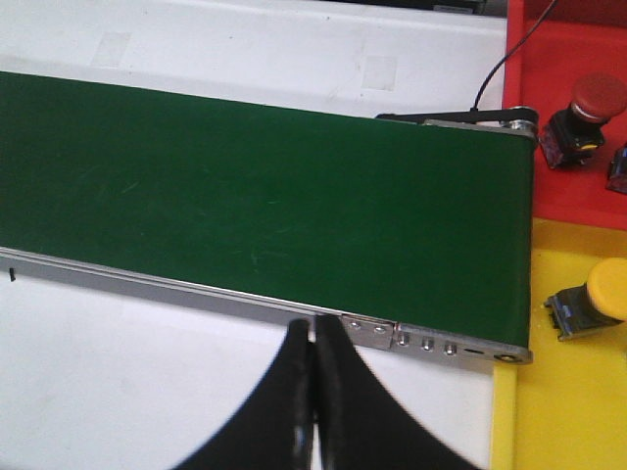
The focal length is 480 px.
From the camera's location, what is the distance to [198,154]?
355 mm

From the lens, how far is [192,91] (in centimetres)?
47.3

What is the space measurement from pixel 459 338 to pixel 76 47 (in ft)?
1.548

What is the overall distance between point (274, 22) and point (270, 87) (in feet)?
0.281

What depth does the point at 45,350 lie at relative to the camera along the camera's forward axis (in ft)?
1.221

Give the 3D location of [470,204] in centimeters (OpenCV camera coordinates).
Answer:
(10.7, -1.3, 32.3)

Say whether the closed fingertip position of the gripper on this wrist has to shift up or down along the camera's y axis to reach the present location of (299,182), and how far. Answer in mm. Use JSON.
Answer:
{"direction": "up", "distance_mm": 61}

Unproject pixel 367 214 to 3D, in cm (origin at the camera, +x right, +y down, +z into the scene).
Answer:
(3.9, -0.6, 32.5)

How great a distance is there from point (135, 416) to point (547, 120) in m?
0.410

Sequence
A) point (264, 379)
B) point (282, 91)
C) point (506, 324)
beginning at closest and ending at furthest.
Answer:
point (264, 379) < point (506, 324) < point (282, 91)

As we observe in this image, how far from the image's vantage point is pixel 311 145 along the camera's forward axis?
35.1 cm

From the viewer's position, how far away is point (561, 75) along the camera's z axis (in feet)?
1.460

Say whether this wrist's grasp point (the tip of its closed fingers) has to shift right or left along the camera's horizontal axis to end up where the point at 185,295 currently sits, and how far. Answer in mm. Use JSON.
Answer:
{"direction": "left", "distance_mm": 89}

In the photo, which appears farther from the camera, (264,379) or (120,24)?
(120,24)

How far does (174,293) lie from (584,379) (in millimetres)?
288

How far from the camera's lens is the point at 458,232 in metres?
0.315

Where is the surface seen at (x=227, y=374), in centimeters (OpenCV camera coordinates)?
(-6.0, 11.0, 35.5)

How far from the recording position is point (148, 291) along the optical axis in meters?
0.381

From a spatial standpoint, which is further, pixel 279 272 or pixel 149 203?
pixel 149 203

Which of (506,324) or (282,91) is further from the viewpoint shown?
(282,91)

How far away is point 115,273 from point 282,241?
0.370 feet

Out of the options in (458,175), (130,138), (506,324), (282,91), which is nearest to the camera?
(506,324)

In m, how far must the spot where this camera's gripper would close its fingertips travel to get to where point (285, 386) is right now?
0.035

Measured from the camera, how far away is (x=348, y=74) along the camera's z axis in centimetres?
46.8

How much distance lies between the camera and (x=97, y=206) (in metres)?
0.341

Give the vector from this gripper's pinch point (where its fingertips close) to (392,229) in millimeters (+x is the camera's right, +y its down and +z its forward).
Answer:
(51, -28, 202)

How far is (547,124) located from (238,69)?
0.287 meters
